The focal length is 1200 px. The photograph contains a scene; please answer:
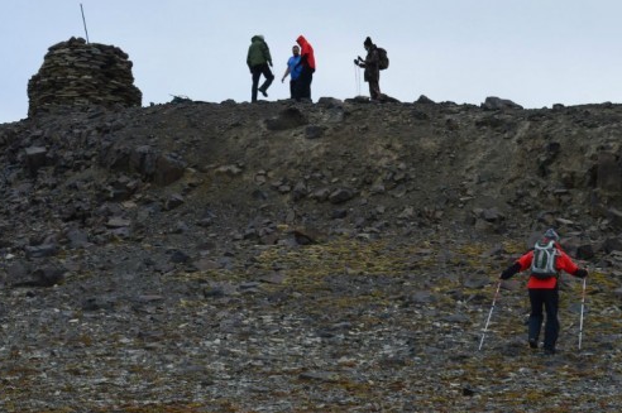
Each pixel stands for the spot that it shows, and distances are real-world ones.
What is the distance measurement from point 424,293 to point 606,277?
15.2 feet

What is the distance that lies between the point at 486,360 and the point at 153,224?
14.2m

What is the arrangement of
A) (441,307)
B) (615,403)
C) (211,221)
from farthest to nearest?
1. (211,221)
2. (441,307)
3. (615,403)

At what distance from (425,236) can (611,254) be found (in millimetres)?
4554

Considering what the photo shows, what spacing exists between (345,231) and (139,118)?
10174 mm

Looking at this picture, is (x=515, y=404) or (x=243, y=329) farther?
(x=243, y=329)

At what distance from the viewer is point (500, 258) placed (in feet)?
95.0

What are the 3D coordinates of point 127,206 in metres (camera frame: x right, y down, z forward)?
(-5.25, 0.00, 34.20)

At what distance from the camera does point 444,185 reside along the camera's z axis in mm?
33273

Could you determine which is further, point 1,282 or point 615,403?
point 1,282

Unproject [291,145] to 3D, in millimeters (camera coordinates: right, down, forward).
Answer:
(-578, -1788, 35512)

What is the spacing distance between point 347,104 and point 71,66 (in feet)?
37.3

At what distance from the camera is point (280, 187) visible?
111 ft

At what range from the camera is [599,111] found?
35168 millimetres

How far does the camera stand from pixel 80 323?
2462 centimetres

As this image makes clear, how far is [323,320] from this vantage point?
24567mm

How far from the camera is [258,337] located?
23032mm

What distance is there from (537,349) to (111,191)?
16679 mm

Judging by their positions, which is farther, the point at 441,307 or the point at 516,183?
the point at 516,183

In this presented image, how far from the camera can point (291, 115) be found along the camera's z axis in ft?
120

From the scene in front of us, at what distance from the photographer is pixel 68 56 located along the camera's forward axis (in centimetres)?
4324

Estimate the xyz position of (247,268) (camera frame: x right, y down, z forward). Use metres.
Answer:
(-1.52, 1.48, 28.70)

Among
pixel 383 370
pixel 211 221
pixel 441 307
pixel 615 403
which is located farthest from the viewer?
pixel 211 221
